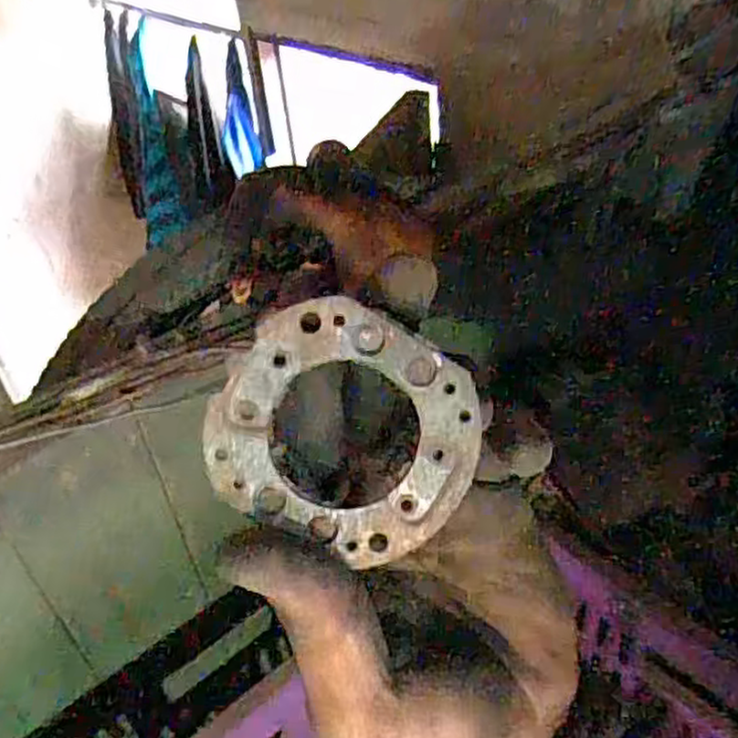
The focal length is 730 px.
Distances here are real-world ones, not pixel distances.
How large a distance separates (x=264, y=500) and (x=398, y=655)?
58 millimetres

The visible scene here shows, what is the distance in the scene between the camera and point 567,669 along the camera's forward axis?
230 mm

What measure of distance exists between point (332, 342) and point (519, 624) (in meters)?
0.112

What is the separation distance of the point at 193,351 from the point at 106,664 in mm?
229

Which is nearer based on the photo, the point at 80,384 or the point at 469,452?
the point at 469,452

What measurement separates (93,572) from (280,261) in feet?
0.752

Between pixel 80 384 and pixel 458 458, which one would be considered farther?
pixel 80 384

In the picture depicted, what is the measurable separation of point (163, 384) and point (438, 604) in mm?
259

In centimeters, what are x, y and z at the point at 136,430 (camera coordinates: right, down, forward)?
(-13.7, 3.6, 42.9)

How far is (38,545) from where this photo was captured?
42.3 centimetres

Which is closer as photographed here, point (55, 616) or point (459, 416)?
point (459, 416)

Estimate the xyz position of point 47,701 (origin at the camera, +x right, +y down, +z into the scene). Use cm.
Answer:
(-21.0, 21.7, 47.8)

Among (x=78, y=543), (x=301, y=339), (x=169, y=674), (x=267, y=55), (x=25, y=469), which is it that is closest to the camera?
(x=301, y=339)

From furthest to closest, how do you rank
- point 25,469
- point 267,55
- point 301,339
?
point 267,55, point 25,469, point 301,339

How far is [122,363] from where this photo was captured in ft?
1.440

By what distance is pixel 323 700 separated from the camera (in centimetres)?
18.9

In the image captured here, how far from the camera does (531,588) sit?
23.1 cm

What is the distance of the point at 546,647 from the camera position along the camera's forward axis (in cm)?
22.8

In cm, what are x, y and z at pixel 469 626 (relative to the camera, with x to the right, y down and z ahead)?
(3.1, 7.9, 22.3)

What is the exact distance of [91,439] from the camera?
414 millimetres

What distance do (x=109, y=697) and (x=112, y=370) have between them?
0.254 metres

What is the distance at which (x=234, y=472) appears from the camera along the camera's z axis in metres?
0.186

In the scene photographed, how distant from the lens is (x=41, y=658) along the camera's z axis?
1.503 ft
